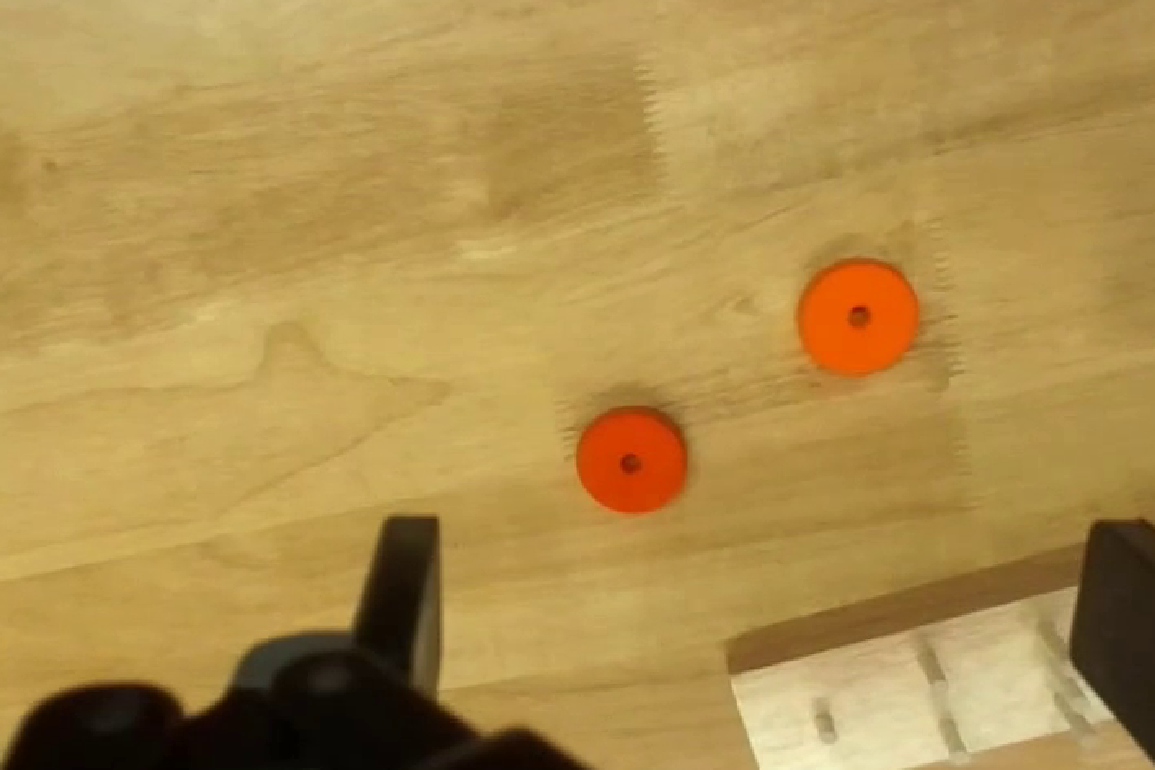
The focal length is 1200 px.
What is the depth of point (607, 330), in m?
0.402
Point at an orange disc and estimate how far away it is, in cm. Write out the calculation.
Pixel: (858, 312)
Endpoints: (798, 317), (917, 317)
Apparent size = 917 - 798 = 119 px
Real size ≈ 3.8 cm
Depth = focal length · real size / apparent size = 1200 · 3.8 / 119 = 38.3 cm
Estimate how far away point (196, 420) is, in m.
0.424
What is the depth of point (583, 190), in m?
0.388
